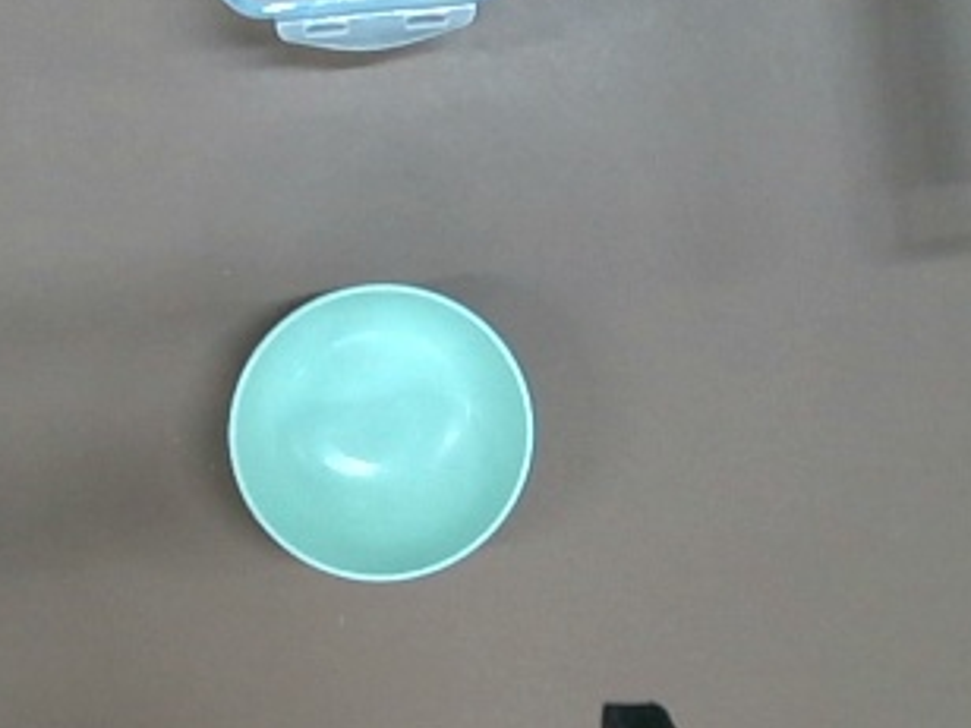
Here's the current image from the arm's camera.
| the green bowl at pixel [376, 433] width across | 5.4 in |
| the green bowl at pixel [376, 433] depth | 22.9 in |
